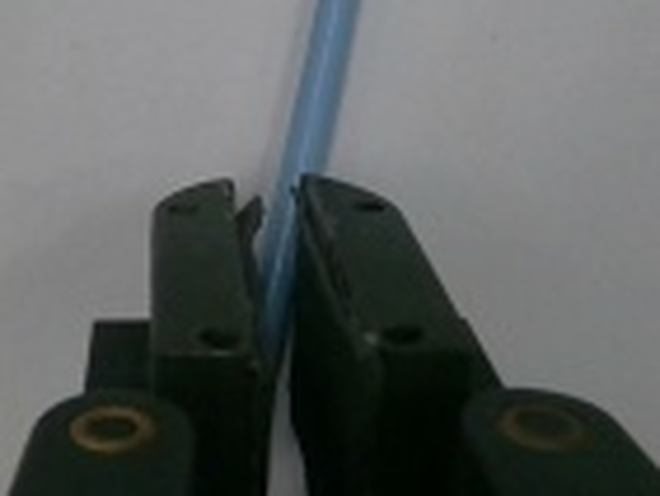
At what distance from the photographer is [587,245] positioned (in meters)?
0.114

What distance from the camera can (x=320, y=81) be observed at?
0.113 m

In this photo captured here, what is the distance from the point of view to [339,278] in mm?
83

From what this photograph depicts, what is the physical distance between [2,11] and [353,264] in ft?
0.185

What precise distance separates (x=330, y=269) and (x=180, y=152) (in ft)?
0.111

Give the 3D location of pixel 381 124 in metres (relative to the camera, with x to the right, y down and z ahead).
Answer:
(0.005, -0.014, 0.114)

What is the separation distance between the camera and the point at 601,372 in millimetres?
112

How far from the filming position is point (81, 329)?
10.7cm

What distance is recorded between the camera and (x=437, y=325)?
7.7cm

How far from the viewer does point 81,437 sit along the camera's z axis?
0.215 ft

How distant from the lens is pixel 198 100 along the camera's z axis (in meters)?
0.113

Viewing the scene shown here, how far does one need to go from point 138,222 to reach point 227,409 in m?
0.042

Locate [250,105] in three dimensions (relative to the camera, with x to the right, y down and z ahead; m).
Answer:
(-0.009, -0.016, 0.113)

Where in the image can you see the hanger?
(315, 72)

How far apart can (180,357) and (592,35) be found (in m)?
0.068
